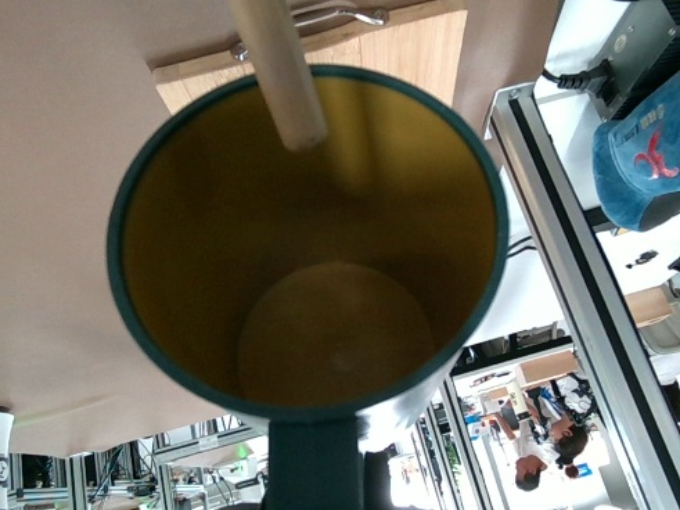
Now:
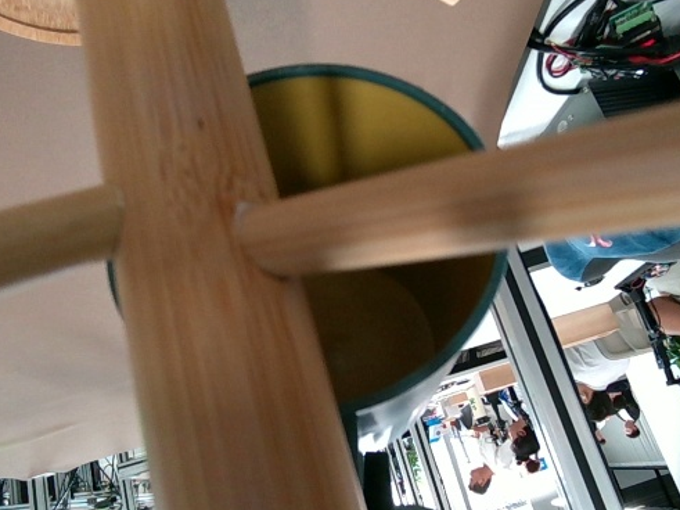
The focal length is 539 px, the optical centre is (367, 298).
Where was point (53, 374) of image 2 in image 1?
[80, 336]
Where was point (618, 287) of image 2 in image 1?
[672, 267]
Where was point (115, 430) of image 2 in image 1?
[149, 406]
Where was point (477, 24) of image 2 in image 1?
out of view
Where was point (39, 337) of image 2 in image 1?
[62, 288]
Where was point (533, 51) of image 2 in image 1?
out of view
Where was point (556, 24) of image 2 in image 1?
out of view
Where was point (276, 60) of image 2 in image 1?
out of view
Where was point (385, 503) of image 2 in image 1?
on the gripper
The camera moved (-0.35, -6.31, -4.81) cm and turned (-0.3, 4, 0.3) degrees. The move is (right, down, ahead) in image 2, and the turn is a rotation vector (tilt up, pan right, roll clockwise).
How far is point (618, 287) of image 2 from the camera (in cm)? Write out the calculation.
Match in image 1: (672, 267)
Lens distortion: small
Corrected for the turn = (672, 267) rotated by (0.3, -4, -0.3) degrees = (624, 264)
Disparity in y = 264 − 287 = -23 px
Pixels from centre = 264 − 298 = -34 px
Depth = (focal length × move down − pixels from centre × move ahead) ÷ disparity = (539 × (-6.31) − (-34) × (-4.81)) ÷ (-23) = (-3401.09 − 163.54) ÷ (-23) = -3564.63 ÷ (-23) = 155.0 cm
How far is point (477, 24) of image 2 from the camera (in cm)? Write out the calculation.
Match in image 1: out of view, so can't triangulate
Estimated depth ≈ 39.5 cm
